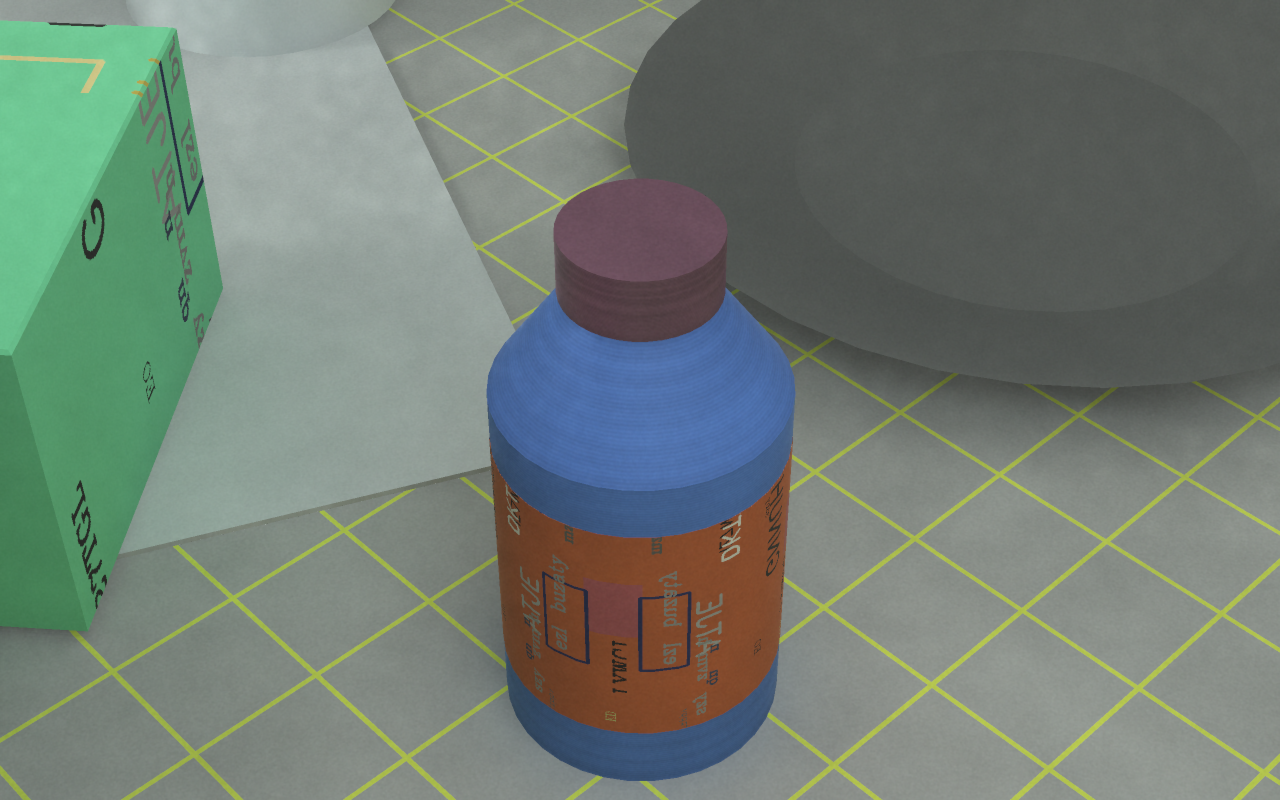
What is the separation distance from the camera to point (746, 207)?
523 mm

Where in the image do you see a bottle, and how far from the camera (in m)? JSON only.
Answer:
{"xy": [641, 492], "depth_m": 0.341}

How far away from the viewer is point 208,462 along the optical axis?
46.2 centimetres

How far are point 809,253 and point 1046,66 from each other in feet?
0.415

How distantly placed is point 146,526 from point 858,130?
0.235 metres

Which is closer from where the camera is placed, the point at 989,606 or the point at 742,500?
the point at 742,500

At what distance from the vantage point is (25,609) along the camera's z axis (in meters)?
0.418

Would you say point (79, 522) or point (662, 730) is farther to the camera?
point (79, 522)

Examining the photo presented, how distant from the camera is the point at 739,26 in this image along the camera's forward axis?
58.4cm

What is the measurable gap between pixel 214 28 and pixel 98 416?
20.8cm

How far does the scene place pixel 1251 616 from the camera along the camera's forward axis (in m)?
0.426

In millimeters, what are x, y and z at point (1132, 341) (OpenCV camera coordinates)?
(120, -14, 478)

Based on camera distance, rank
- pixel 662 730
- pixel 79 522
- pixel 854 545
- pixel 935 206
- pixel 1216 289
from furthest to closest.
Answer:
pixel 935 206, pixel 1216 289, pixel 854 545, pixel 79 522, pixel 662 730

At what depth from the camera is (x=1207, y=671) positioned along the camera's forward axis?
0.415m

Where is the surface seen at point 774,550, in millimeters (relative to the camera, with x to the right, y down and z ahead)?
(25, 28, 372)

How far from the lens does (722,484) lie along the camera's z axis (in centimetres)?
34.5

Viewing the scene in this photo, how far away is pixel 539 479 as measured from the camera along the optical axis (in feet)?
1.140

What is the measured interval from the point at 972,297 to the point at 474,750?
0.611 ft
